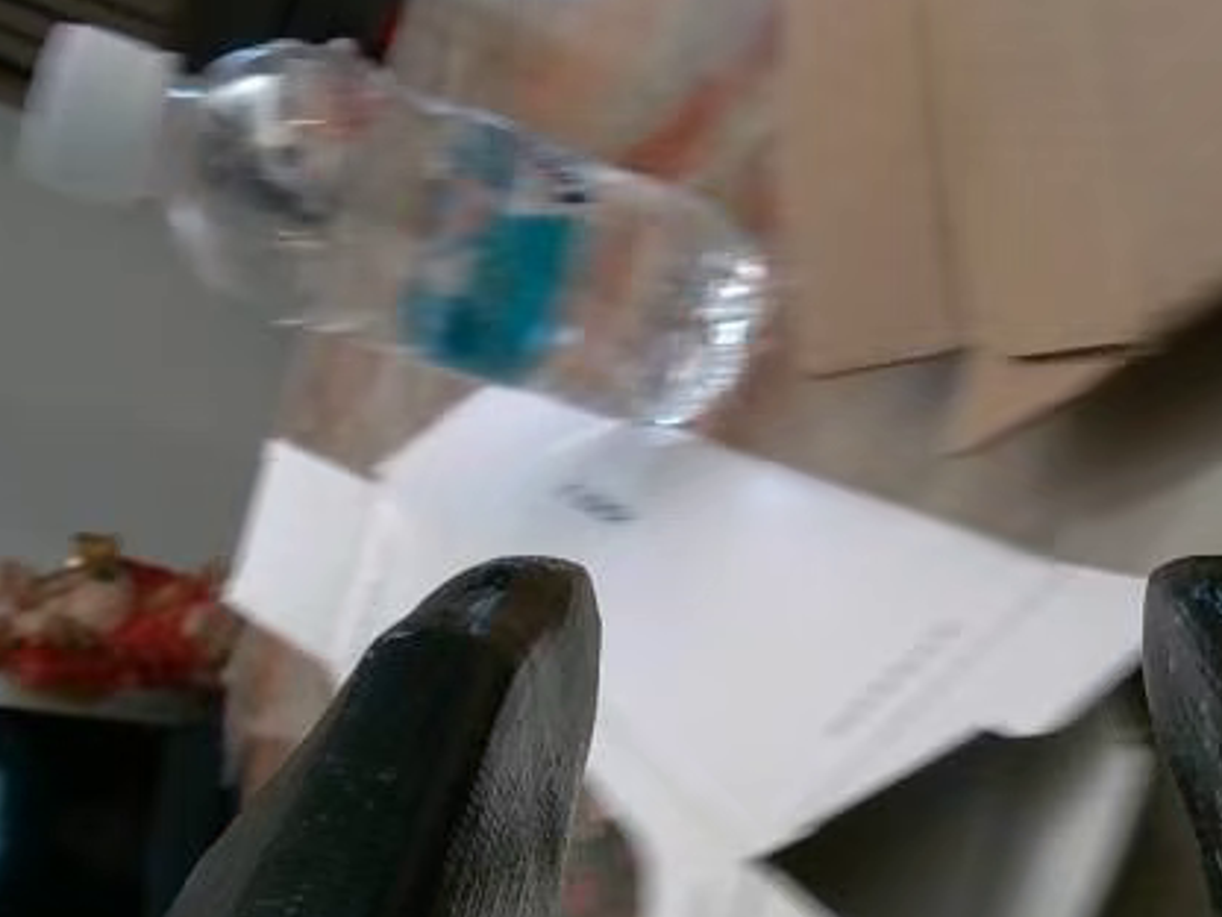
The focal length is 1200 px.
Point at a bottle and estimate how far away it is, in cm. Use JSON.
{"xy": [351, 201], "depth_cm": 23.1}
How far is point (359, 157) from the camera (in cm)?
23.1
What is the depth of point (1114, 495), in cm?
14.5
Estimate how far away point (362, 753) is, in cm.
6.6
